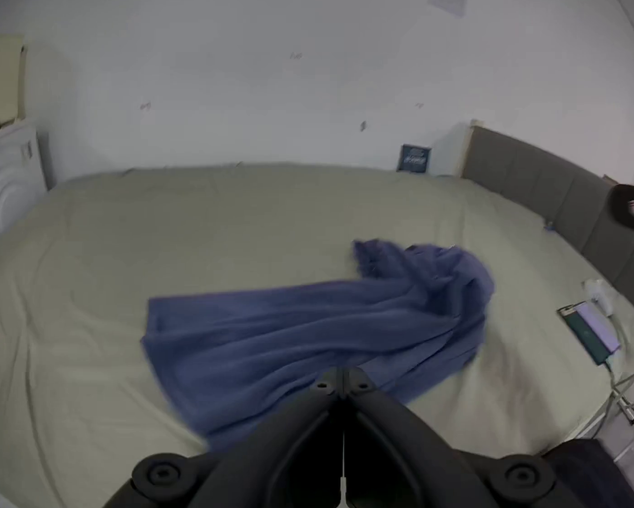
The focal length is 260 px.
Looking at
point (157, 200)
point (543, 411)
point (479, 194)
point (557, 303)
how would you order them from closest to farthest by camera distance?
point (543, 411) < point (557, 303) < point (157, 200) < point (479, 194)

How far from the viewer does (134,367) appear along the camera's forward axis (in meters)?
0.249

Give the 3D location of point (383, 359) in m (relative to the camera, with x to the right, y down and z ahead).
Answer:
(0.081, 0.131, 0.295)

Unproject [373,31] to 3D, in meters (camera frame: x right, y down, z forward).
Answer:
(0.216, -0.982, 0.841)

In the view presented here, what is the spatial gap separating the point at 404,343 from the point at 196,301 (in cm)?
29.8

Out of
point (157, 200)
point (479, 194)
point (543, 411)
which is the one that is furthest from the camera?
point (479, 194)

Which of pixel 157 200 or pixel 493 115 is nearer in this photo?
pixel 157 200

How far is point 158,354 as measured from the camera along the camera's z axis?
0.265 metres

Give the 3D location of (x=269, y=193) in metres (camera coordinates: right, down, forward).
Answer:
(-0.139, -0.174, 0.730)

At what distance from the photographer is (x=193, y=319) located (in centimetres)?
32.4

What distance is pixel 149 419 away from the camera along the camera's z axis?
0.204 meters

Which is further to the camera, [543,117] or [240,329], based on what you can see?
[543,117]

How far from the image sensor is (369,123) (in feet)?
3.584

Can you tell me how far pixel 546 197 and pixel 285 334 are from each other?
41.16 inches

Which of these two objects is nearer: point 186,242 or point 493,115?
point 186,242

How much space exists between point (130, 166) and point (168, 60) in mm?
500

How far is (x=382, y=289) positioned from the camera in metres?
0.386

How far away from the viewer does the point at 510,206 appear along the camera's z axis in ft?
2.709

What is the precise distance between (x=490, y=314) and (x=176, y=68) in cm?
132.5

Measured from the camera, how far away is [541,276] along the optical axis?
0.488 metres

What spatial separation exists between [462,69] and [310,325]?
56.58 inches

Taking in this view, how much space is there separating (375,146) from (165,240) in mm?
1028

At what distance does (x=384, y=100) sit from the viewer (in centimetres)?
103.7
